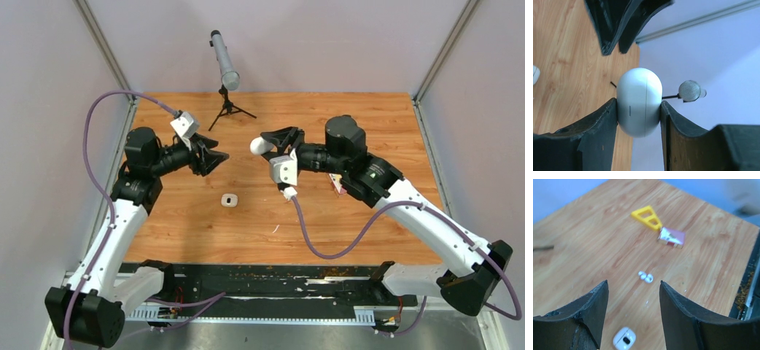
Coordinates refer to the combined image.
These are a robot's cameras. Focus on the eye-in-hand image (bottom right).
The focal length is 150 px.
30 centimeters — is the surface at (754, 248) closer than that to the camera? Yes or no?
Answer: no
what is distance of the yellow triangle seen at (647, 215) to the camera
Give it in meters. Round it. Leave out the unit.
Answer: 0.63
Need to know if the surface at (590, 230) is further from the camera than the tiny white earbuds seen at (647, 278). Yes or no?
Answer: yes
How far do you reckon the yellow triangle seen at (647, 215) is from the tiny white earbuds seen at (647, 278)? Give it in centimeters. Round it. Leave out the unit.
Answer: 29
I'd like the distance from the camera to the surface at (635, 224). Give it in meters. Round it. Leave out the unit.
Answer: 0.60
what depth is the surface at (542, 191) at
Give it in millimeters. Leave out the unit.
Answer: 501
